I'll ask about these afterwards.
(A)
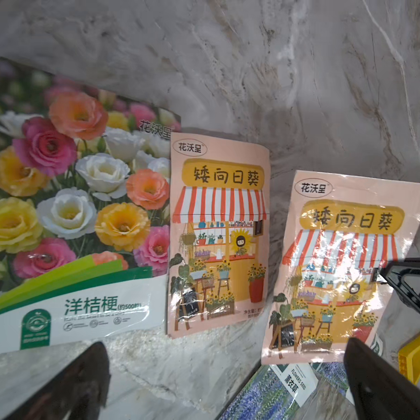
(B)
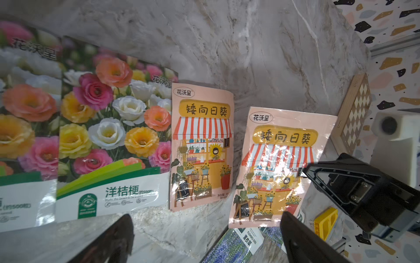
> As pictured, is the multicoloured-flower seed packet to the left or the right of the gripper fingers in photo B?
Left.
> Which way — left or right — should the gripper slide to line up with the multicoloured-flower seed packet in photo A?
Left.
